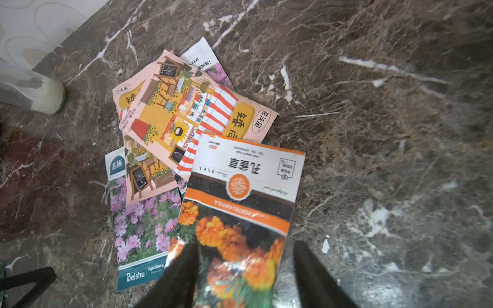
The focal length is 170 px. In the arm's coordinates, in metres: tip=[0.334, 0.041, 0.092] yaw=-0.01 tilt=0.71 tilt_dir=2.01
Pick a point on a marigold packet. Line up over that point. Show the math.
Marigold packet: pixel (244, 183)
Where the gripper would land: (273, 223)
Offset right in the picture ≈ -0.028 m
Offset up in the picture ≈ 0.035 m
Picture right, in the arm's axes = (cos(yaw), sin(yaw)) = (cos(-0.01), sin(-0.01)) = (1.000, -0.010)
Picture up, in the arm's axes = (-sin(yaw), cos(yaw)) = (0.010, 1.000)
Move = offset right × picture right + offset up × picture up = -0.028 × (1.000, -0.010) + 0.035 × (0.010, 1.000) = (-0.028, 0.035) m
New position = tip + move = (0.334, 0.041) + (-0.028, 0.035) = (0.306, 0.076) m
Distance to move = √((-0.028)² + 0.035²) = 0.045 m
Lined up before the move (within 0.02 m)? 0.045 ≥ 0.02, so no
